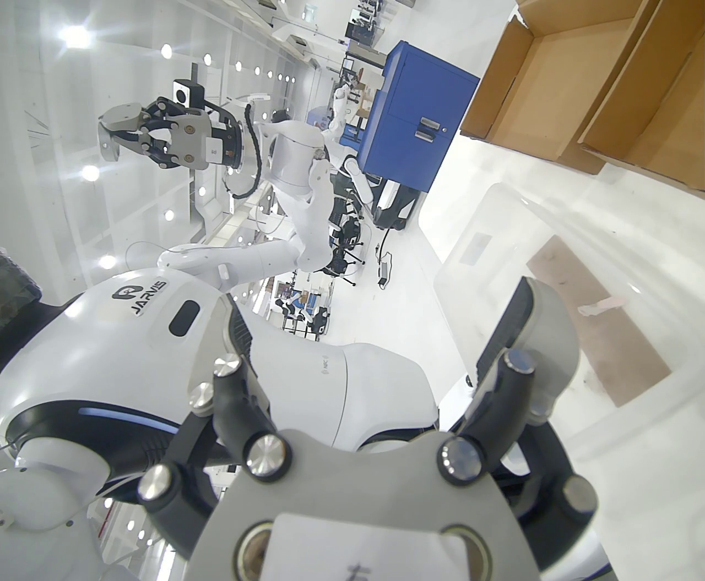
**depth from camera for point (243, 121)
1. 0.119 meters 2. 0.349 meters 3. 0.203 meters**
2

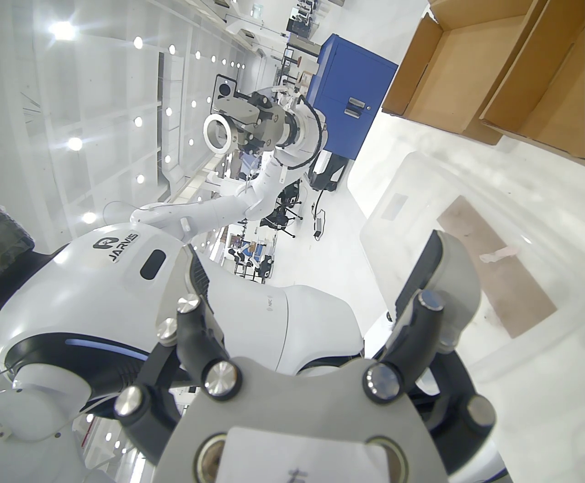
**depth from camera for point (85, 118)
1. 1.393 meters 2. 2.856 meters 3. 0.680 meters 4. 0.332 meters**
2

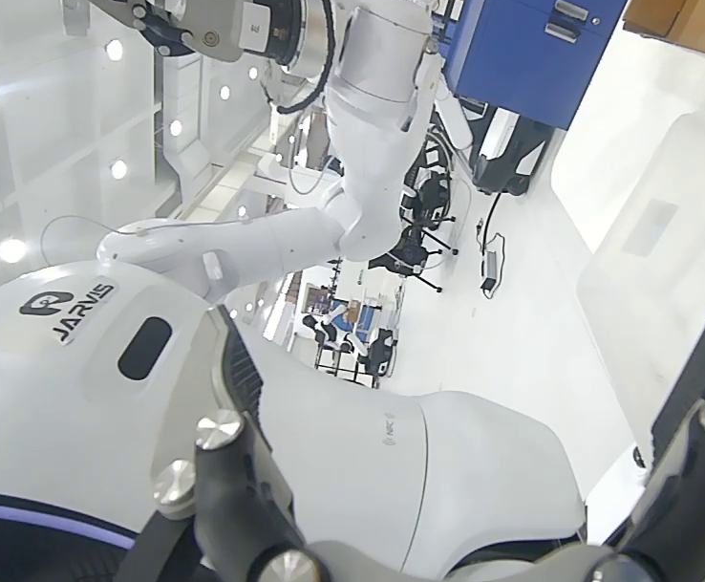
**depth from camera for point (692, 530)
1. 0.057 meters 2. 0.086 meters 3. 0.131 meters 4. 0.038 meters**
1

